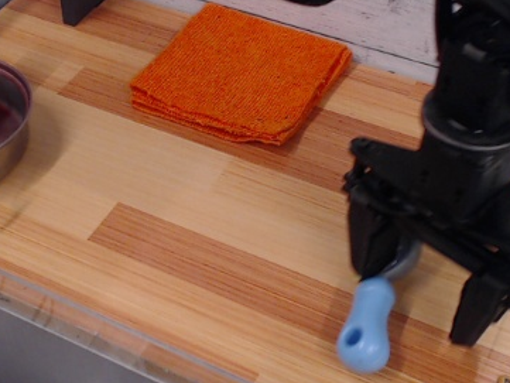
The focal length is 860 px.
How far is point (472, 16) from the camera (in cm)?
32.9
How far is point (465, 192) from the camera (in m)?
0.339
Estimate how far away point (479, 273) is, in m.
0.354
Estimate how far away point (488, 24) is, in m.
0.315
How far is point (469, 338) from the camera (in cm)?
37.5
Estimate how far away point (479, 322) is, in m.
0.365
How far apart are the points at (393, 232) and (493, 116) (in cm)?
11.0
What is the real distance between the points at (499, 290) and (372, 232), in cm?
6.5
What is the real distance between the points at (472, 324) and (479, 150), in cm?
9.0
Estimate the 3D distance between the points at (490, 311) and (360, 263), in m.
0.071
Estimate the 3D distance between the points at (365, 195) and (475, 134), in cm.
7.4
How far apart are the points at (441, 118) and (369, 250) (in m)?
0.091
